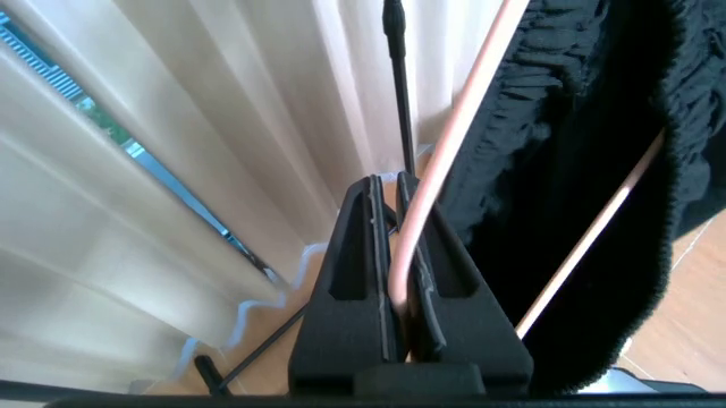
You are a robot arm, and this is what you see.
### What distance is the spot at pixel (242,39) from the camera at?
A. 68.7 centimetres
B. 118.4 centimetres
A. 68.7 centimetres

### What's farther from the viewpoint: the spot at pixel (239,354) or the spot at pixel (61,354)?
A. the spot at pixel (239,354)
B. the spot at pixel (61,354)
A. the spot at pixel (239,354)

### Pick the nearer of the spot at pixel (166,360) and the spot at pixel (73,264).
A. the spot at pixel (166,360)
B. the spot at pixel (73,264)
B. the spot at pixel (73,264)

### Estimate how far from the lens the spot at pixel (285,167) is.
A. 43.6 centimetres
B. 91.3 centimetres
B. 91.3 centimetres

